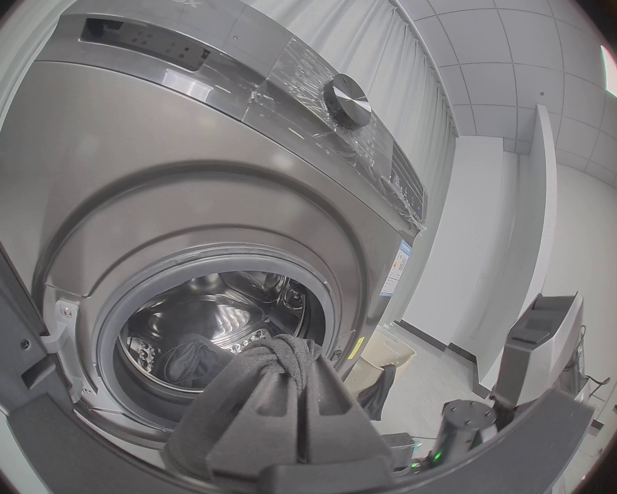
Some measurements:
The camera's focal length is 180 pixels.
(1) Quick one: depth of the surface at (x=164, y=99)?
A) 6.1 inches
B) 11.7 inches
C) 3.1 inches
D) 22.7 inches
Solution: C
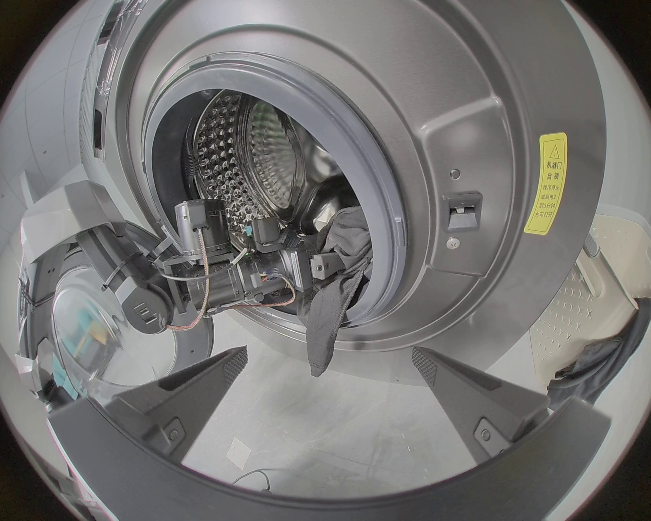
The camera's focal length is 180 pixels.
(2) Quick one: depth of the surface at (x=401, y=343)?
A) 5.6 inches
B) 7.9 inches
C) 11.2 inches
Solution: B
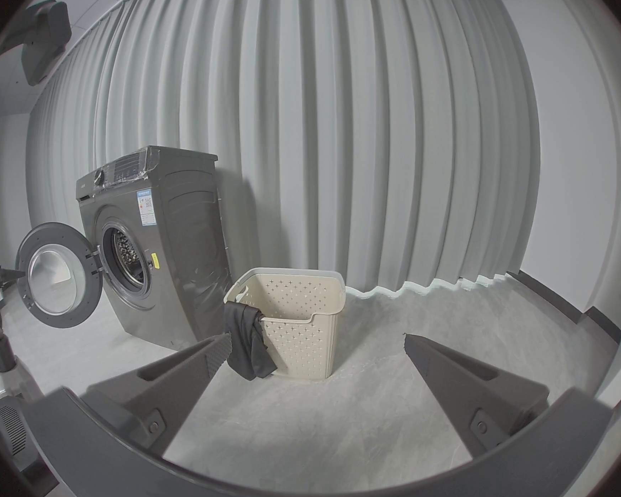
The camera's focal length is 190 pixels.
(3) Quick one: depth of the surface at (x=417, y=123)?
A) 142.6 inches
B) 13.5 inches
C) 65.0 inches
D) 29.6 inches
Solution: D
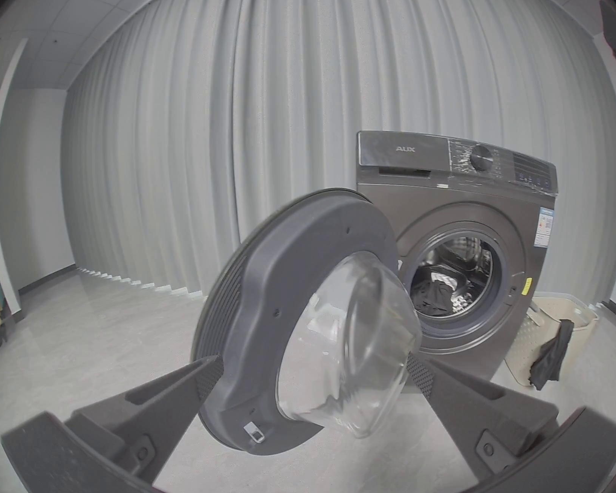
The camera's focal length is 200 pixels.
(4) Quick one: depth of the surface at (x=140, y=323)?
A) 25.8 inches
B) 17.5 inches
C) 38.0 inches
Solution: C
